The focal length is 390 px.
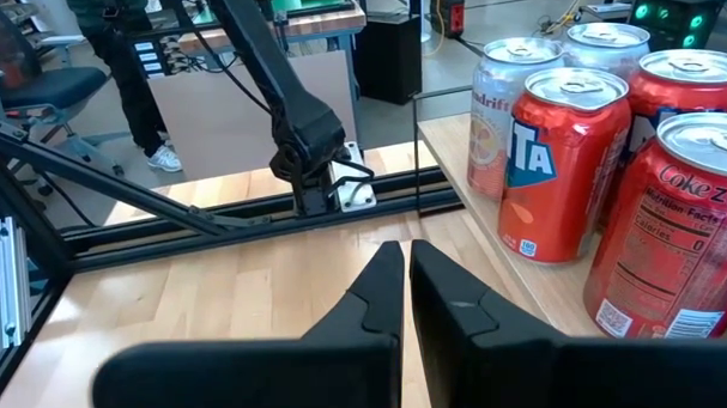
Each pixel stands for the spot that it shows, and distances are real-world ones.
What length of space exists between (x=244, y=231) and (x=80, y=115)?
348.9cm

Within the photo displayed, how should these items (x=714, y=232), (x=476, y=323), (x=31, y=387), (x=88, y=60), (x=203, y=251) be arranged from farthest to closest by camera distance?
(x=88, y=60) > (x=203, y=251) > (x=31, y=387) > (x=714, y=232) > (x=476, y=323)

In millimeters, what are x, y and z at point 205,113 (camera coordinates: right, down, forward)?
(-749, -431, 1827)

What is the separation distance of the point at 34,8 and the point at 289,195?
3624 millimetres

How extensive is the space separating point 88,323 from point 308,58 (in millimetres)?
1455

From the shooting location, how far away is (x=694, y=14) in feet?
8.021

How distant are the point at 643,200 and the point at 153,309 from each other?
1.662ft

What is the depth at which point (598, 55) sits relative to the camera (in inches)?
10.44

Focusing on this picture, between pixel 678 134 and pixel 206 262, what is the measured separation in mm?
518

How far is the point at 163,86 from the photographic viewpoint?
1757 mm

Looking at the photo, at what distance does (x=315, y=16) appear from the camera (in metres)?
1.749

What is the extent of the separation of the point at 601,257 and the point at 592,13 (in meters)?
3.928

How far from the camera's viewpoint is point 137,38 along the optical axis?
1.744 metres

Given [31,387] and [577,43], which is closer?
[577,43]

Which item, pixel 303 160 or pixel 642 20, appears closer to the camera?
pixel 303 160

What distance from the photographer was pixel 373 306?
0.226ft

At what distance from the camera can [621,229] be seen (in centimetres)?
19.2

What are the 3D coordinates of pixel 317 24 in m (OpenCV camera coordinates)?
(-0.204, -0.801, 1.715)

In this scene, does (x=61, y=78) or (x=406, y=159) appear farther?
(x=61, y=78)

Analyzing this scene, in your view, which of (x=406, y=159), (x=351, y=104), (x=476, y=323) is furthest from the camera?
(x=351, y=104)

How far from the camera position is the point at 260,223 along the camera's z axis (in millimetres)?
551

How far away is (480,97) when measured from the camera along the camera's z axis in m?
0.289

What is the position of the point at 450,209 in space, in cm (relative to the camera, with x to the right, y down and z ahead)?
(12.7, 0.9, 56.5)
